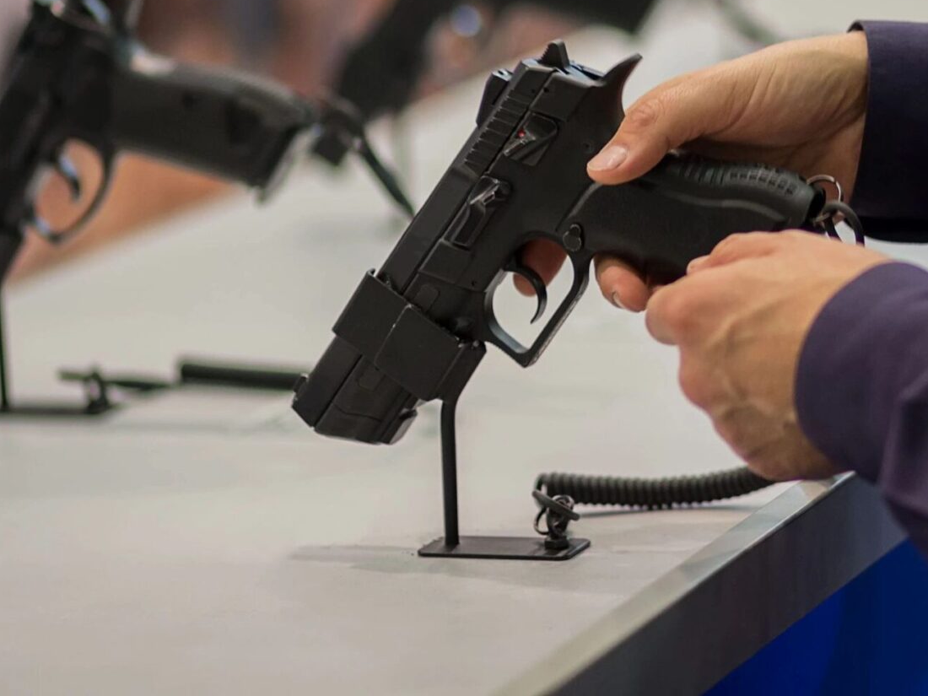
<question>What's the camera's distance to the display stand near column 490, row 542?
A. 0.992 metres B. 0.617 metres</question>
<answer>A</answer>
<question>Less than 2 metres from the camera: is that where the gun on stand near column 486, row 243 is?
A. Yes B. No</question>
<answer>A</answer>
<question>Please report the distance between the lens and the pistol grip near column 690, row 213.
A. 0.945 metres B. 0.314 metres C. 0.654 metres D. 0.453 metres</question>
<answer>A</answer>
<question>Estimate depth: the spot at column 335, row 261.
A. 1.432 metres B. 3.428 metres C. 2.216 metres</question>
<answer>A</answer>
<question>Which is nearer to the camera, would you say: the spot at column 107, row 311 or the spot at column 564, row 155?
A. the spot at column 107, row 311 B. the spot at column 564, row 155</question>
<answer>B</answer>
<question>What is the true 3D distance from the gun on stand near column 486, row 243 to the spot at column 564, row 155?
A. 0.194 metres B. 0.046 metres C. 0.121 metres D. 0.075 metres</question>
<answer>B</answer>
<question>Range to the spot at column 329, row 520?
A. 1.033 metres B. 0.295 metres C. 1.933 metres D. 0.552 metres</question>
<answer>A</answer>
